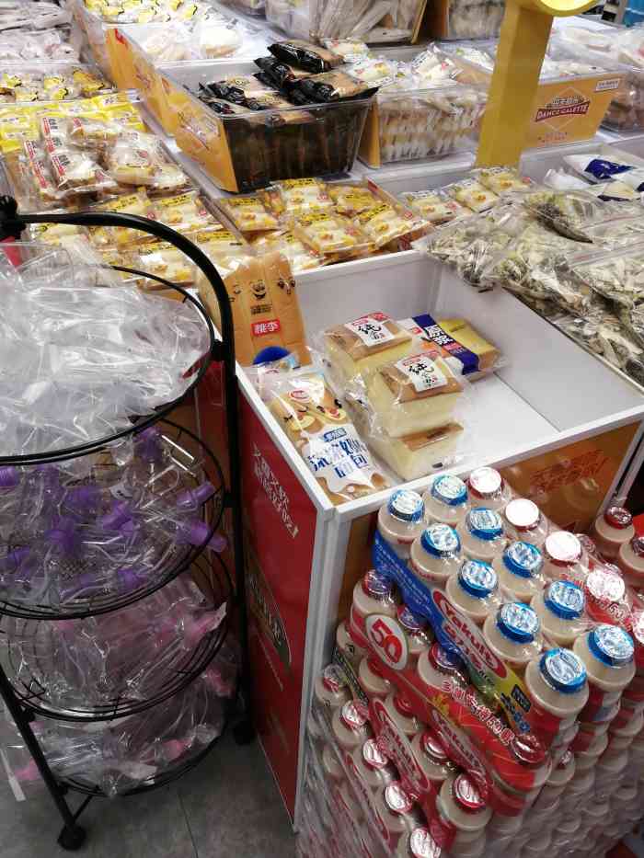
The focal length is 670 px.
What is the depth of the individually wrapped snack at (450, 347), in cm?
100.2
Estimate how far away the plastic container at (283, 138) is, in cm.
119.9
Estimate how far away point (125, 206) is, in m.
1.00
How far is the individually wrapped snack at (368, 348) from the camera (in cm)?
88.1
